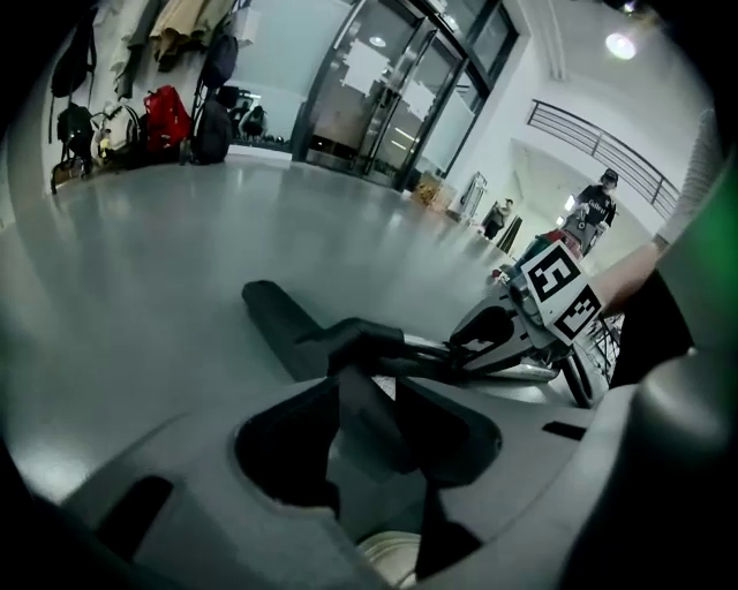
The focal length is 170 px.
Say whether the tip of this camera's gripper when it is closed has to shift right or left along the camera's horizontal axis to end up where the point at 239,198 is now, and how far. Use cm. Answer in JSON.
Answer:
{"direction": "left", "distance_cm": 42.9}

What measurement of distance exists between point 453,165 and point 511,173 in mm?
2590

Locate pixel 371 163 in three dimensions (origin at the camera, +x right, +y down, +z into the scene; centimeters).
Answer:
(2.5, -176.8, 205.4)

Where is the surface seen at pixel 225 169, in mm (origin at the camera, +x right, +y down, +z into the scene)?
(-789, -671, 666)

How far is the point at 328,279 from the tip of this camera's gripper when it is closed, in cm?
23.4

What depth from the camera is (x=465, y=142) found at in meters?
2.419

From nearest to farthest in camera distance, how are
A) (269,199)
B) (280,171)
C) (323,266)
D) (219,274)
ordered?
(219,274), (323,266), (269,199), (280,171)

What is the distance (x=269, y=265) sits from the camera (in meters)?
0.280

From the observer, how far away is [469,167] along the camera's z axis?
2.633 m

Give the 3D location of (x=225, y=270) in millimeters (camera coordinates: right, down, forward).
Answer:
(-233, -36, 233)

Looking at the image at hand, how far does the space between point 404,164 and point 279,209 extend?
8.749 feet

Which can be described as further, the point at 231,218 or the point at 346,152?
the point at 346,152

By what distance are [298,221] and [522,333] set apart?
21.39 inches

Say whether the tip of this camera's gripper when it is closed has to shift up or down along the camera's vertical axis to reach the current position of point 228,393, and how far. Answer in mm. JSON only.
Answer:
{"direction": "down", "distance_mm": 46}

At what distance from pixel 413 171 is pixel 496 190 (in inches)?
117.87

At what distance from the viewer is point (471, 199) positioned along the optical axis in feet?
10.378

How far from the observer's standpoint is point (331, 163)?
1.796 meters

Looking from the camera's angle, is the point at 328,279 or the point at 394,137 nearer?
the point at 328,279

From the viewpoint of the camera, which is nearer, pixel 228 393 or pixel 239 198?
pixel 228 393

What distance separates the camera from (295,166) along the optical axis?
1.269 m

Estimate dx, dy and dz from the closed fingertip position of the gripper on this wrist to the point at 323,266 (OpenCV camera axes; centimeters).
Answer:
(-10.0, -10.5, 22.7)

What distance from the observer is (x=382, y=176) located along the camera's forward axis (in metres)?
2.311

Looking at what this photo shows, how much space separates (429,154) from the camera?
2410 millimetres

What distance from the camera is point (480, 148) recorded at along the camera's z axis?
2372 mm

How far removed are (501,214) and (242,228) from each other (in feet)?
20.184

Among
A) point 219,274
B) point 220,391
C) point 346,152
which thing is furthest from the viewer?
point 346,152

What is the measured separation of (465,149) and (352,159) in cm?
231.8
